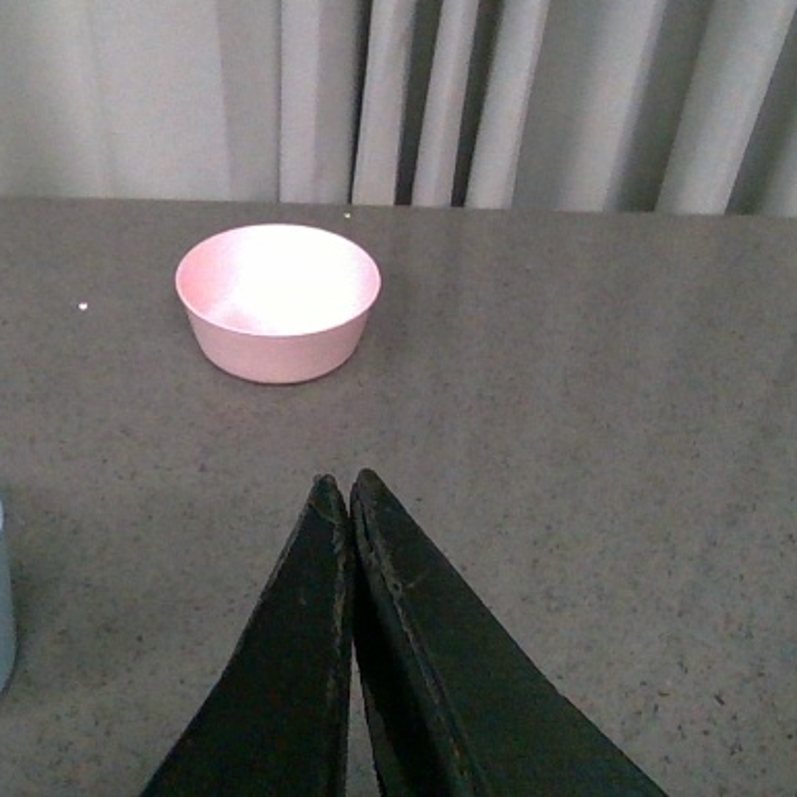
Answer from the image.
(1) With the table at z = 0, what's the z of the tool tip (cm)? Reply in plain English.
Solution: The tool tip's height over the table is 23 cm.
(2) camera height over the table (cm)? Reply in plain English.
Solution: The lens's height over the table is 30 cm.
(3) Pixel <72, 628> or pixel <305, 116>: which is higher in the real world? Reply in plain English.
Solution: Of pixel <72, 628> and pixel <305, 116>, pixel <305, 116> is higher.
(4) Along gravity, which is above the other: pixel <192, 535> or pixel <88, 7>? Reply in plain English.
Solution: Of pixel <192, 535> and pixel <88, 7>, pixel <88, 7> is higher.
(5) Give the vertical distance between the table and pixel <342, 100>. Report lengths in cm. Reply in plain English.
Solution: Measured up from the table, pixel <342, 100> is at 9 cm.
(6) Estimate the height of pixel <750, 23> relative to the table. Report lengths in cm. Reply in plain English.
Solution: Measured up from the table, pixel <750, 23> is at 15 cm.
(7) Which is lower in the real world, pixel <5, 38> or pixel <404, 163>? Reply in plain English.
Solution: Of pixel <5, 38> and pixel <404, 163>, pixel <404, 163> is lower.
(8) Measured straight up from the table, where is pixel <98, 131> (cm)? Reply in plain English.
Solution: Measured up from the table, pixel <98, 131> is at 5 cm.
